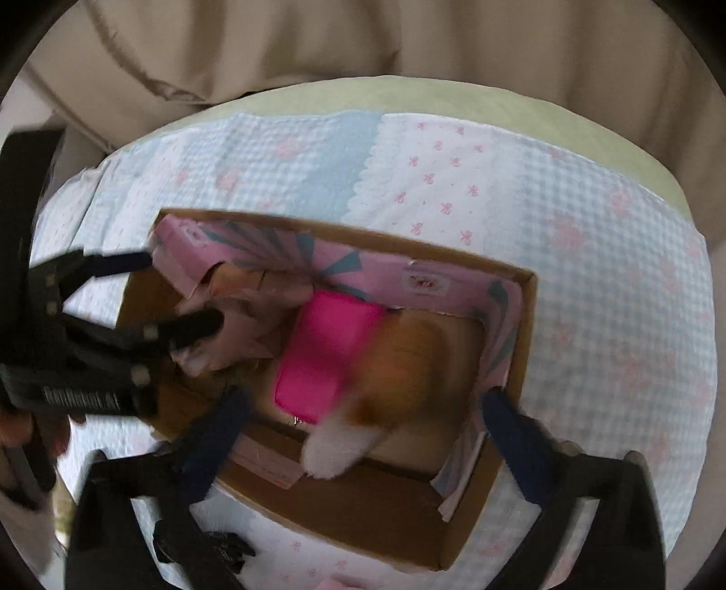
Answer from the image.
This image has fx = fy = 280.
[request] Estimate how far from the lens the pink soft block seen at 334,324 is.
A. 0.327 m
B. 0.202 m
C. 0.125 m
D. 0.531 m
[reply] B
